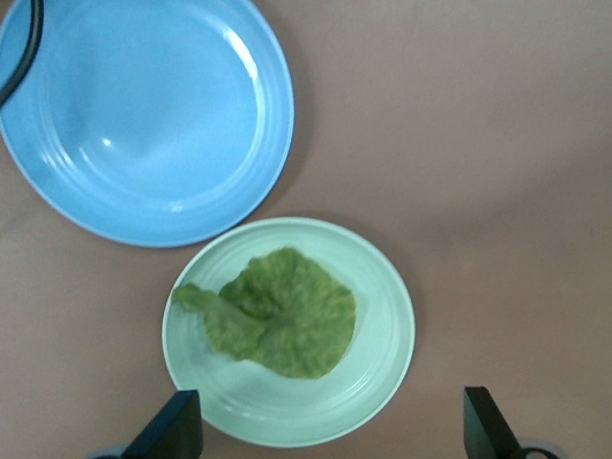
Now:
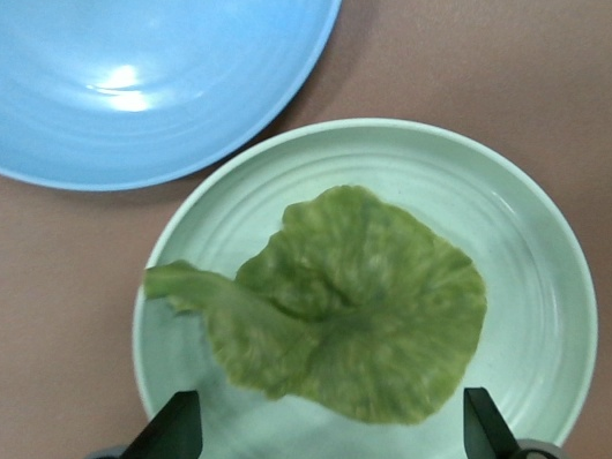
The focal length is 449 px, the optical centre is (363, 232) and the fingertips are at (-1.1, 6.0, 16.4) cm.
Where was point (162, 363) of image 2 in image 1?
[175, 337]
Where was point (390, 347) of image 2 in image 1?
[305, 335]
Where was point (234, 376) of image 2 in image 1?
[216, 347]
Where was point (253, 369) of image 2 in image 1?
[227, 343]
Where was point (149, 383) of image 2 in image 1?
[168, 349]
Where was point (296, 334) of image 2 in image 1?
[252, 326]
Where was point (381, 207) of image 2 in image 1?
[303, 259]
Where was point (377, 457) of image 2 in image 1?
[294, 397]
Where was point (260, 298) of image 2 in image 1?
[234, 305]
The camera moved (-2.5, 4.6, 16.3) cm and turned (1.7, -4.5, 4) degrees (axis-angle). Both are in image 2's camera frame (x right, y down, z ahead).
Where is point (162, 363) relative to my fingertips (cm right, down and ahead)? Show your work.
Same point in image 1: (175, 337)
Lens distortion: small
Without the rotation = (175, 337) rotated by (-1.7, 4.5, -4) degrees = (222, 359)
Parallax in x = 222 - 162 = 60 px
Pixels from centre = 222 - 363 = -141 px
Depth = (focal length * move right - pixels from centre * move ahead) / parallax = (449 * (-2.5) - (-141) * 16.3) / 60 = (-1122.5 - (-2298.3)) / 60 = 1175.8 / 60 = 19.6 cm
Right of the camera = (x - centre x) * depth / focal length = (162 - 363) * 19.6 / 449 = -8.8 cm
Down from the camera = (y - centre y) * depth / focal length = (363 - 232) * 19.6 / 449 = 5.7 cm
From the fingertips = (right, down, depth) - fingertips = (-8.8, 5.7, 19.6) - (-1.1, 6.0, 16.4) = (-7.7, -0.3, 3.2) cm
Between the fingers? no
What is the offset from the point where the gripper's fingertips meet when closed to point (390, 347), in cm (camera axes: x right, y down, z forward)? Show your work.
Same point in image 1: (305, 335)
Lens distortion: small
Without the rotation = (305, 335) rotated by (-1.7, 4.5, -4) degrees = (348, 351)
Parallax in x = 348 - 390 = -42 px
Pixels from centre = 348 - 363 = -15 px
Depth = (focal length * move right - pixels from centre * move ahead) / parallax = (449 * (-2.5) - (-15) * 16.3) / (-42) = (-1122.5 - (-244.5)) / (-42) = -878 / (-42) = 20.9 cm
Right of the camera = (x - centre x) * depth / focal length = (390 - 363) * 20.9 / 449 = 1.3 cm
Down from the camera = (y - centre y) * depth / focal length = (347 - 232) * 20.9 / 449 = 5.4 cm
From the fingertips = (right, down, depth) - fingertips = (1.3, 5.4, 20.9) - (-1.1, 6.0, 16.4) = (2.4, -0.6, 4.5) cm
Between the fingers? no
